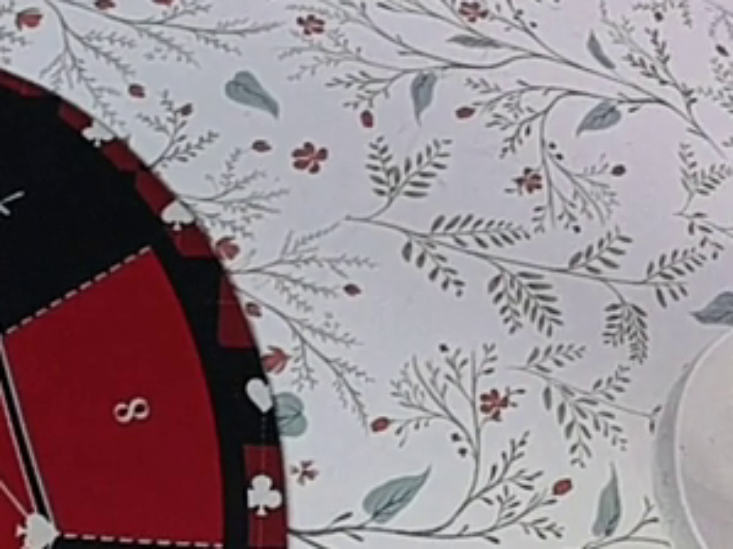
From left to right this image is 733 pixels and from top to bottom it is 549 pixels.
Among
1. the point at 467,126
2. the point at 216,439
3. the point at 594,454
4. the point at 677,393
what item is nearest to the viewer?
the point at 677,393

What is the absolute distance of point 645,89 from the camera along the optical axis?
0.44m

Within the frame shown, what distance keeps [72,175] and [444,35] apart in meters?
0.21

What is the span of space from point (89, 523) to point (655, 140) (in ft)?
1.10

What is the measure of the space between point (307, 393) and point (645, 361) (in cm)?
15.9

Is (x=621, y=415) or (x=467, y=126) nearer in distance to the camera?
(x=621, y=415)

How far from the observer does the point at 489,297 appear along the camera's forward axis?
0.38 m

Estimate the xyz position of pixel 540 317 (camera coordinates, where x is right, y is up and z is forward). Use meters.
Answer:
(0.080, -0.020, 0.378)

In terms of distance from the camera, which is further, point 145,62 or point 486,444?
point 145,62

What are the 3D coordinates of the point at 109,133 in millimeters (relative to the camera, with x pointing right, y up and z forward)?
(-122, 68, 381)

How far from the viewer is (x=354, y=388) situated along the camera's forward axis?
0.35m

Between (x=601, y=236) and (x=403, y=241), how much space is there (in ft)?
0.33

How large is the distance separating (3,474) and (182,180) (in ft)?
0.51

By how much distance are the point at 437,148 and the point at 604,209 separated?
0.09 metres

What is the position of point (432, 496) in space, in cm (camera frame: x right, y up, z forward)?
(2.8, -9.2, 34.0)

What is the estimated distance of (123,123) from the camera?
386 millimetres

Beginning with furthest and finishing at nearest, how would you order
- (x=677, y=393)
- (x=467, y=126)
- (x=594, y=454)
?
(x=467, y=126) > (x=594, y=454) > (x=677, y=393)

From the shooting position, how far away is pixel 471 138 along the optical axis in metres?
0.41

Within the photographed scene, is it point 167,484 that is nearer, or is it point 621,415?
point 167,484

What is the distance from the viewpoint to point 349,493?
1.101ft

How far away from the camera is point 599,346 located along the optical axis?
0.38 metres

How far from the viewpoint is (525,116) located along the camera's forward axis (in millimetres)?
419

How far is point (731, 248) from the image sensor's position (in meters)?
0.41
